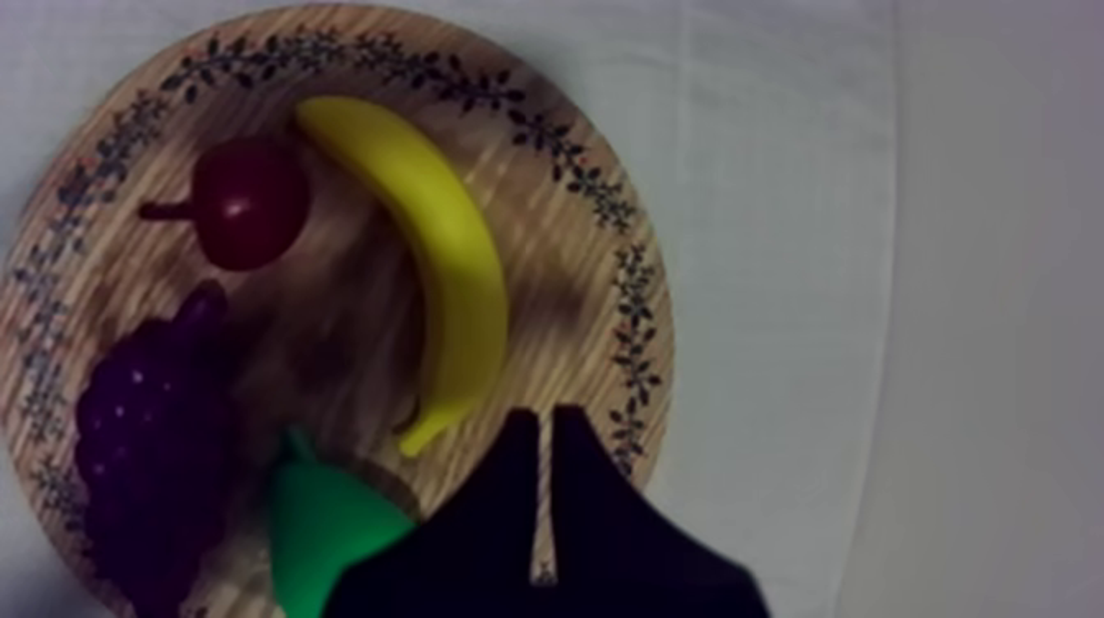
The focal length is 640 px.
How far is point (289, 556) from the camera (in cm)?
20.5
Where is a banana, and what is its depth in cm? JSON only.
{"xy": [370, 140], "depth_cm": 22.2}
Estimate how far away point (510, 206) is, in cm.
27.3
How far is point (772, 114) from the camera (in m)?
0.341
